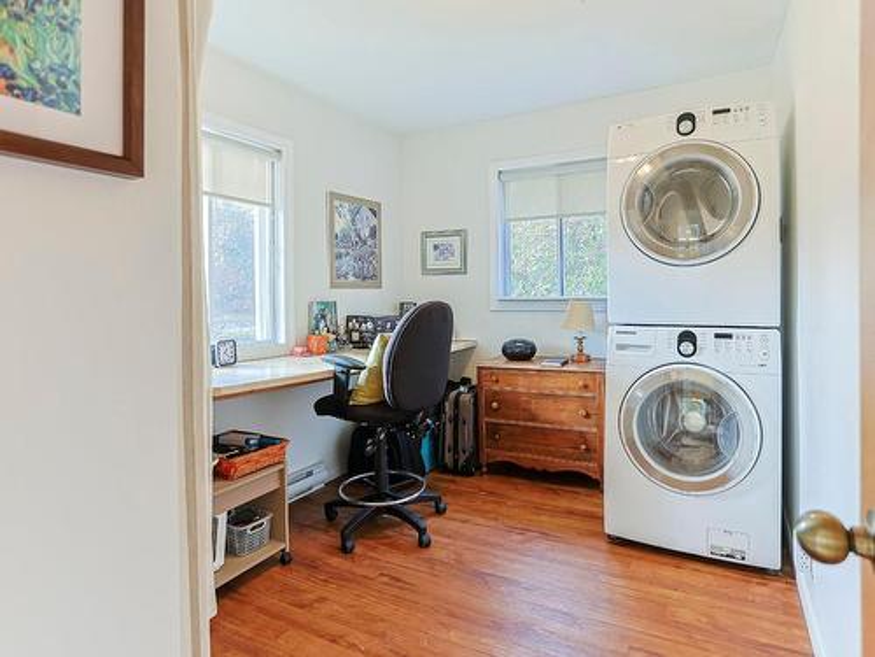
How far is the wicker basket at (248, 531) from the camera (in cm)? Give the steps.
Edge pixels: (247, 505), (247, 554)
True size ≈ 20.0 cm
Apparent size = 554 - 505 = 49 px
Focal length ≈ 540 px
Depth = focal length × true size / apparent size = 540 × 20.0 / 49 = 220.4 cm
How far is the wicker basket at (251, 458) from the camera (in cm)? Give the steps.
Edge pixels: (216, 456), (286, 456)
True size ≈ 27.5 cm
Apparent size = 286 - 216 = 70 px
Depth = focal length × true size / apparent size = 540 × 27.5 / 70 = 212.1 cm
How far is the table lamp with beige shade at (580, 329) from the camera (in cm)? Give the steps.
Edge pixels: (582, 299), (574, 363)
True size ≈ 38.2 cm
Apparent size = √((582 - 574)² + (363 - 299)²) = 64 px
Depth = focal length × true size / apparent size = 540 × 38.2 / 64 = 322.3 cm
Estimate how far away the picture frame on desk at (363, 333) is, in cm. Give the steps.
Edge pixels: (361, 314), (361, 348)
True size ≈ 21.8 cm
Apparent size = 348 - 314 = 34 px
Depth = focal length × true size / apparent size = 540 × 21.8 / 34 = 346.2 cm
